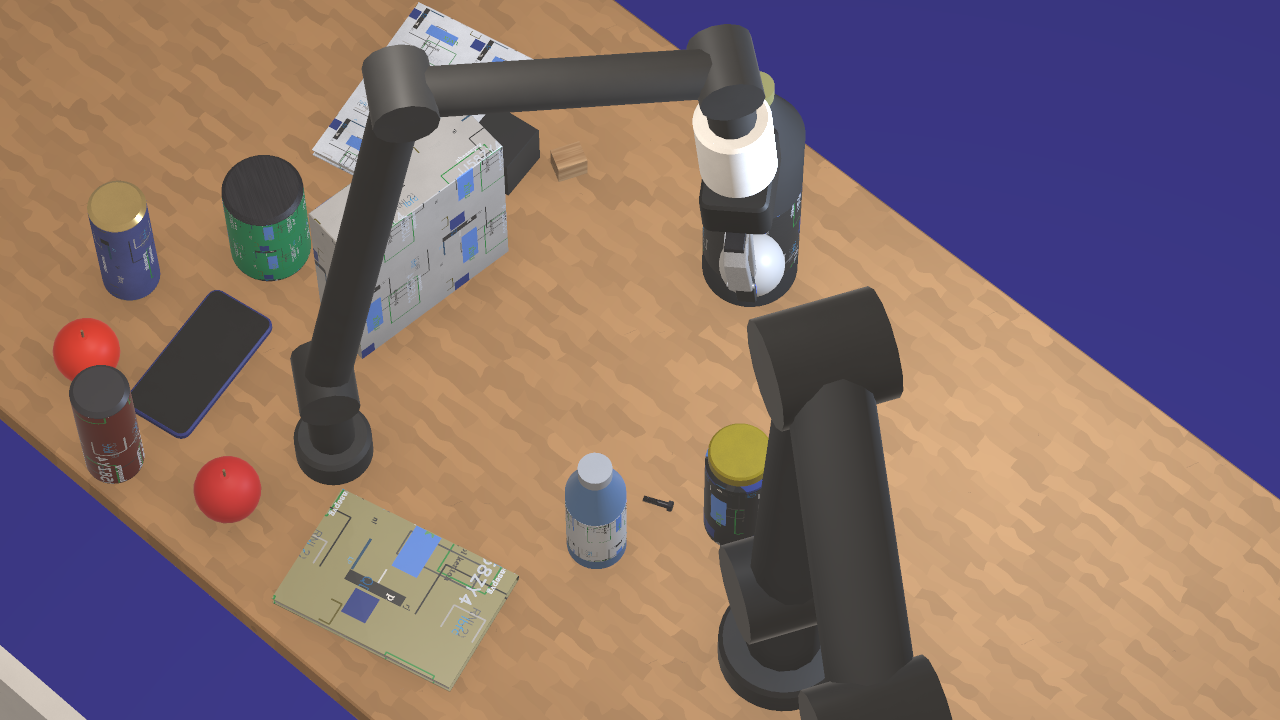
### What is the depth value of the phone at 199,363? Roughly is fine.
13 ft

### I'd like the distance from the camera to the can at 124,240. Roughly is fine.
13 ft

### From this vantage point, how far off is the block at 569,161? Roughly is fine.
13 ft

### Which is further off, the spot at pixel 1186,629 or the spot at pixel 219,613?
the spot at pixel 219,613

### Where along the depth axis is the spot at pixel 448,625, counting from the camera? Roughly is fine.
13 ft

